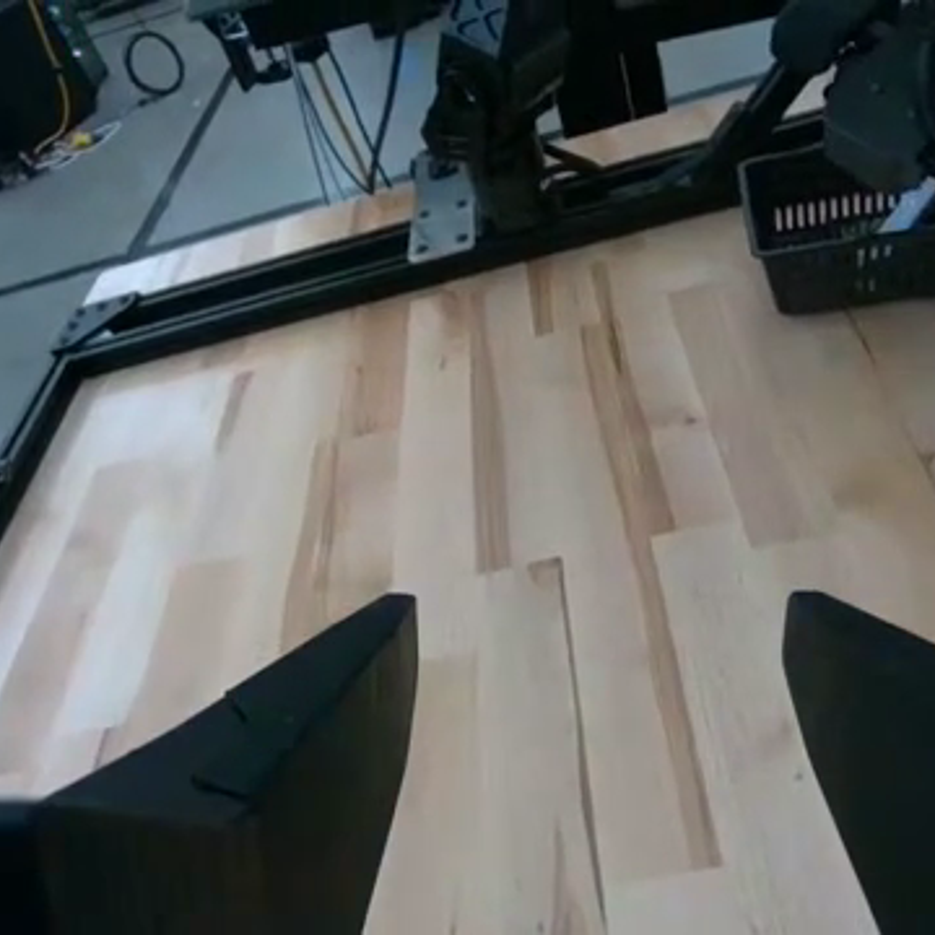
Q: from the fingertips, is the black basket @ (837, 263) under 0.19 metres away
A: nope
